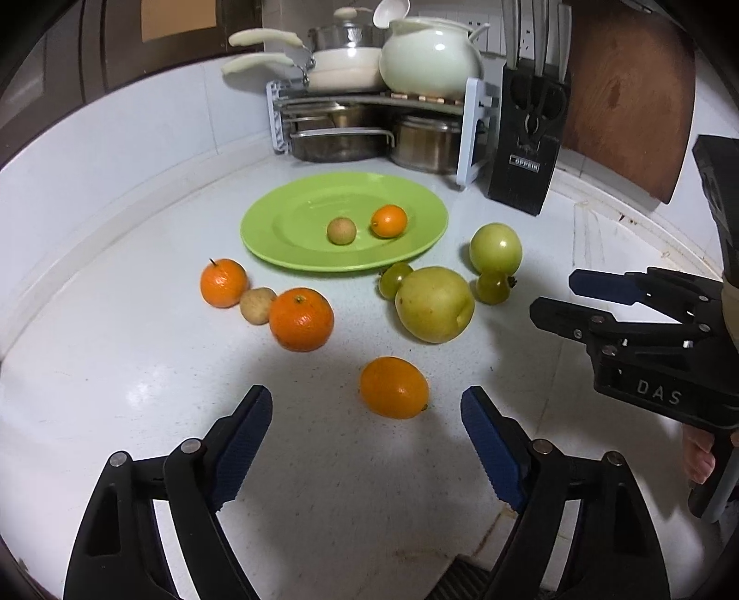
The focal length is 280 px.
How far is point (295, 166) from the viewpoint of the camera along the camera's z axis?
0.455 metres

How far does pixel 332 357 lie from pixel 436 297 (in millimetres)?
76

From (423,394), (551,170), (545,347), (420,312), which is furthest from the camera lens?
(551,170)

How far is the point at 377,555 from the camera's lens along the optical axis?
0.333 feet

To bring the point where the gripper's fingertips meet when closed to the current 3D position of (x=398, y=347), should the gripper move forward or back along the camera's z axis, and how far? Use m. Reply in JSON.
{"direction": "forward", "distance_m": 0.059}

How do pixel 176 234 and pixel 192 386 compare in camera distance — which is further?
pixel 176 234

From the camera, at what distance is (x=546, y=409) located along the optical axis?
151mm

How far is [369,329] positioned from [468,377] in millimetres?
75

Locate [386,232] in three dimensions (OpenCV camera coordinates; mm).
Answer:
(19, -73, 252)

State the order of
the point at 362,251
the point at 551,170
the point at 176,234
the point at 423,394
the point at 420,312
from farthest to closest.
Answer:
the point at 176,234 > the point at 551,170 > the point at 362,251 > the point at 420,312 > the point at 423,394

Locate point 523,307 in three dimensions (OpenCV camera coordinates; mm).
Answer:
(131, -4, 212)

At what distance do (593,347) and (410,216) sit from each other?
0.235 meters

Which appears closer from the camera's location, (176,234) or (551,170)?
(551,170)

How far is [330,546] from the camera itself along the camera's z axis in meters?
0.105

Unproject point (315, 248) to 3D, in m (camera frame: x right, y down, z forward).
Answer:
(-0.048, -0.060, 0.259)

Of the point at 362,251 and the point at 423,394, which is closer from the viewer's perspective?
the point at 423,394

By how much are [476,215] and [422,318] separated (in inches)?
8.85

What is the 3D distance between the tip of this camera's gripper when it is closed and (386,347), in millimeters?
61

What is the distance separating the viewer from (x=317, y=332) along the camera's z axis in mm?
172

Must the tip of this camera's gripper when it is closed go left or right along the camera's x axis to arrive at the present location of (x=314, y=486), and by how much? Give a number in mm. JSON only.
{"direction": "left", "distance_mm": 27}

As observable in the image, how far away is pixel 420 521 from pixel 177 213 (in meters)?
0.487

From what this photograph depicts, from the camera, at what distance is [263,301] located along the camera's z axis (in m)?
0.189

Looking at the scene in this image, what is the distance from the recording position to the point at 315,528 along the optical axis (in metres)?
0.111

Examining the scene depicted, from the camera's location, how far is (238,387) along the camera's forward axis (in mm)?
168

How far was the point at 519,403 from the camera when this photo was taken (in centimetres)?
15.6

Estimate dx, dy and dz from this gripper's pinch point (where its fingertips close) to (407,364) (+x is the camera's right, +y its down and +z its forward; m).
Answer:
(0.022, -0.007, 0.018)

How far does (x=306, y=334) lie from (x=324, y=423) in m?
0.054
